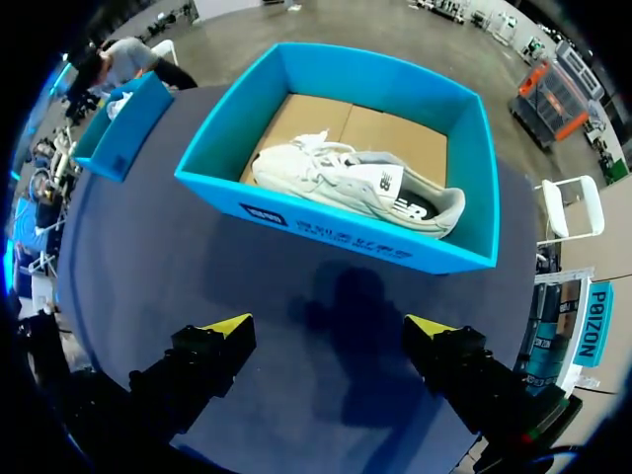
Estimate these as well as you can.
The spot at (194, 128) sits 356mm from the camera.
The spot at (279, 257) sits 306mm from the camera.
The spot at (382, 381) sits 272mm from the camera.
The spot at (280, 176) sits 255mm from the camera.
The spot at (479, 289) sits 301mm from the camera.
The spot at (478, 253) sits 200mm from the camera.
